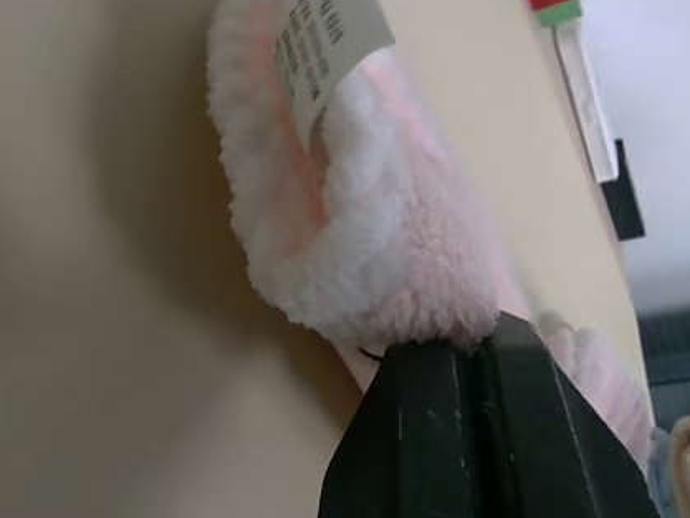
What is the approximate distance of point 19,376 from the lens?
0.072 m

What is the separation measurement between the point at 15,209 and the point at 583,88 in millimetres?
710

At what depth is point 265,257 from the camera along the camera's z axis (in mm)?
84

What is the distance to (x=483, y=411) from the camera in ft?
0.227

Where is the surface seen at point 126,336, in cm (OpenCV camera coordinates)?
(-2.7, 1.0, 8.2)

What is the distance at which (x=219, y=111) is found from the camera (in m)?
0.092

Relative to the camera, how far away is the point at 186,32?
0.334 ft

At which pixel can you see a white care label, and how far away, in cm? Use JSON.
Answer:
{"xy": [333, 35], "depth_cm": 8.7}

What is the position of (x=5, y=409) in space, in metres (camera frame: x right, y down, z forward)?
(-0.035, 0.016, 0.070)

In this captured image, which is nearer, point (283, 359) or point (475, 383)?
point (475, 383)

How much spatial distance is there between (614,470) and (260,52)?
0.071m

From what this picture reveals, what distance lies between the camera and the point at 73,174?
0.269 ft

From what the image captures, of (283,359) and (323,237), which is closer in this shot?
(323,237)

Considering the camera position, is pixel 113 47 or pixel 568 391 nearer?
pixel 568 391

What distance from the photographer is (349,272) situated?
7.6cm

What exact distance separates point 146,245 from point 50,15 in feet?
0.102

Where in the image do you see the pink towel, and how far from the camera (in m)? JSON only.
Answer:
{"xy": [361, 229], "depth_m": 0.074}

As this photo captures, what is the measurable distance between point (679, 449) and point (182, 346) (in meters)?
0.557

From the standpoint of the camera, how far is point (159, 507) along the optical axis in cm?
8.1
